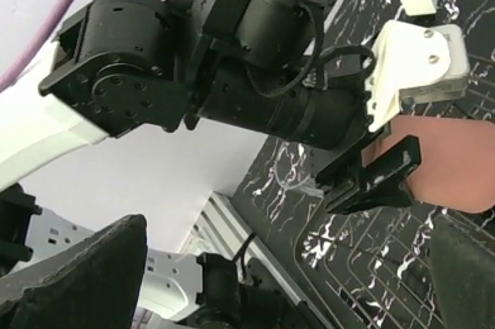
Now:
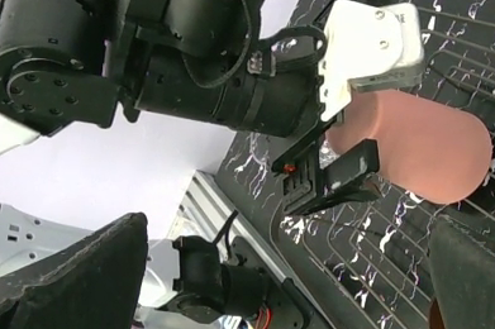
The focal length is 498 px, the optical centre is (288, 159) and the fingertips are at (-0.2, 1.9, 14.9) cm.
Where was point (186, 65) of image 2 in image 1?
[250, 76]
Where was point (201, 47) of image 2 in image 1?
[266, 59]
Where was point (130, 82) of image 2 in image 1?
[195, 91]
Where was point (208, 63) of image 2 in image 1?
[268, 76]
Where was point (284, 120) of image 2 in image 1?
[332, 132]
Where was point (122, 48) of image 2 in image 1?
[196, 58]
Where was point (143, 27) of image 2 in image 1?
[218, 38]
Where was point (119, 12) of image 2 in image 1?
[193, 26]
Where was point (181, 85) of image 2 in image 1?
[242, 95]
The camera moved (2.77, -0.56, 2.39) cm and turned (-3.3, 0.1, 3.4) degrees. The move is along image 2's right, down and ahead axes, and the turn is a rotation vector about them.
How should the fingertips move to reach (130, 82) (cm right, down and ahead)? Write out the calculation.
Same point in image 1: (195, 91)
Lens distortion: small
With the camera's turn undone = (195, 91) rotated by (3.3, -0.1, -3.4) degrees = (188, 67)
Disparity in x = 188 − 130 = 58 px
Pixels from centre = 188 − 288 = -100 px
Depth = (focal length × move right − pixels from centre × move ahead) ÷ disparity = (498 × 2.77 − (-100) × 2.39) ÷ 58 = (1379.46 − (-239)) ÷ 58 = 1618.46 ÷ 58 = 27.9 cm
Right of the camera = (x − centre x) × depth ÷ focal length = (130 − 288) × 27.9 ÷ 498 = -8.9 cm
Down from the camera = (y − centre y) × depth ÷ focal length = (82 − 159) × 27.9 ÷ 498 = -4.3 cm
Offset = (right, down, depth) − fingertips = (-8.9, -4.3, 27.9) − (-0.2, 1.9, 14.9) = (-8.7, -6.2, 13.0) cm
Is that point where the fingertips would close? no
